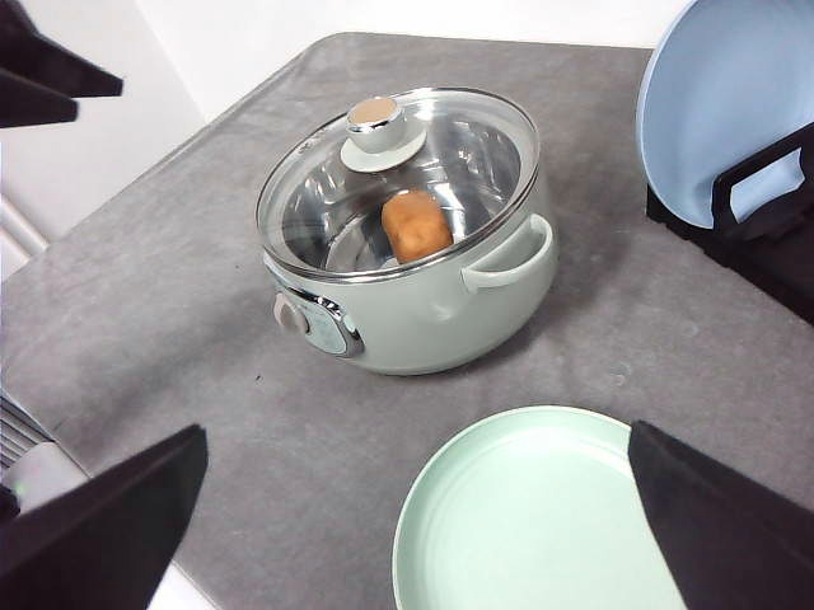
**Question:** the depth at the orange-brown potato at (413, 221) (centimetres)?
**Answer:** 48.7 cm.

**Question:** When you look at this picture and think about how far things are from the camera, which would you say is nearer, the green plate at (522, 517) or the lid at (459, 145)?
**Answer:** The green plate.

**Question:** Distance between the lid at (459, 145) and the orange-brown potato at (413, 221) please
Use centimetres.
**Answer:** 9.9 cm.

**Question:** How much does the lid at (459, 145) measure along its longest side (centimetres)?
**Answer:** 23.5 cm.

